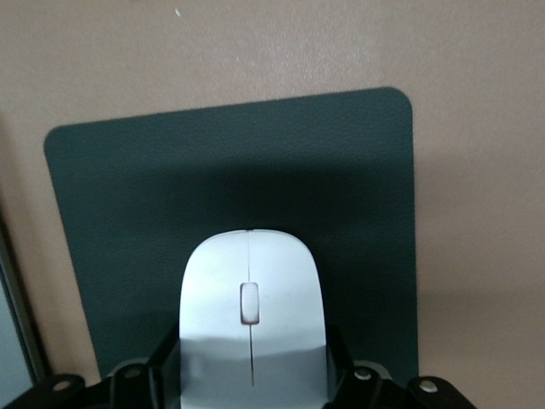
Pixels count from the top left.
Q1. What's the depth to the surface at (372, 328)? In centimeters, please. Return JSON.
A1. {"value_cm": 16.3}

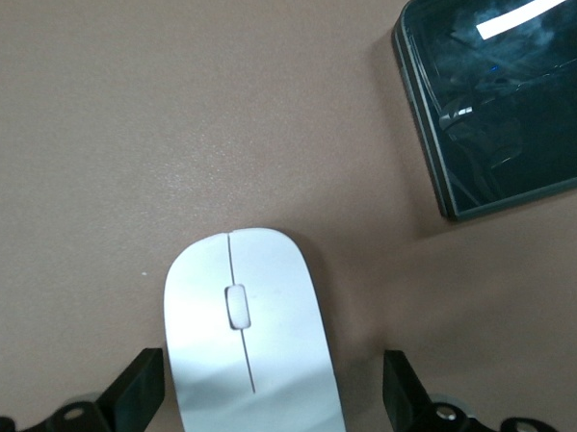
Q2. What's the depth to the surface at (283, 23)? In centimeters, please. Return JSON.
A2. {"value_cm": 14.6}

